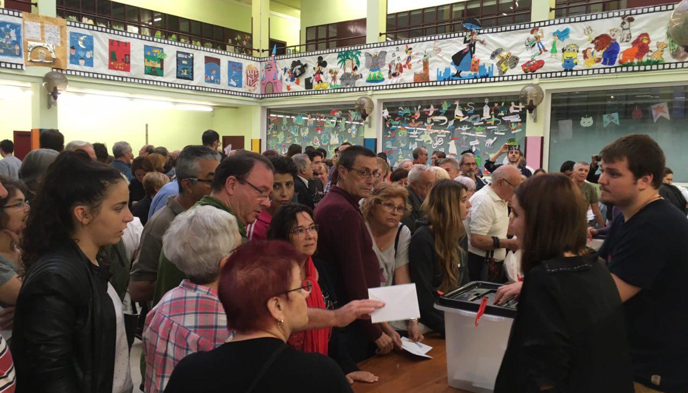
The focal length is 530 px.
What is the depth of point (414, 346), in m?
2.648
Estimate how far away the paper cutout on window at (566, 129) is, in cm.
972.7
